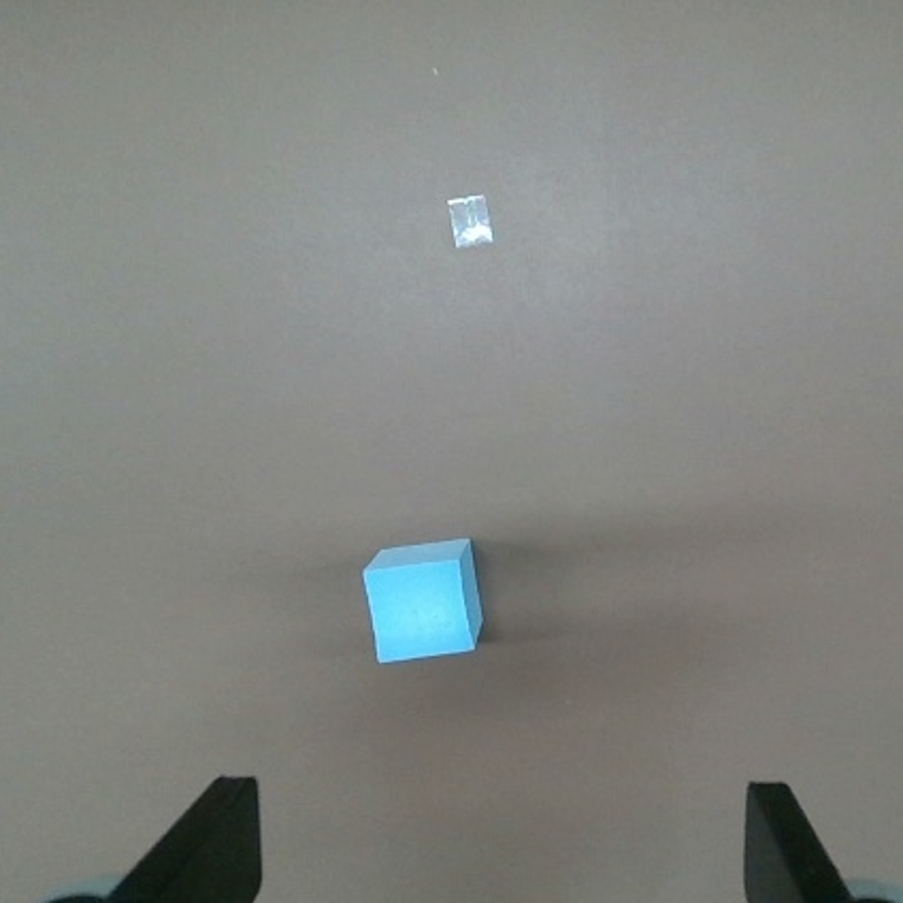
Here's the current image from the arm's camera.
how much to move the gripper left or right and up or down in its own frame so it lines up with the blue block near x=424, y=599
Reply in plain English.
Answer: Go 2.9 in left and 1.5 in down.
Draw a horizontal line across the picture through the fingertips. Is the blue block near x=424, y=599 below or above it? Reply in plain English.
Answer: In the picture, the blue block near x=424, y=599 is above the fingertips.
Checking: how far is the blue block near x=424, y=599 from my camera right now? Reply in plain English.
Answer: Close to 20.1 in.
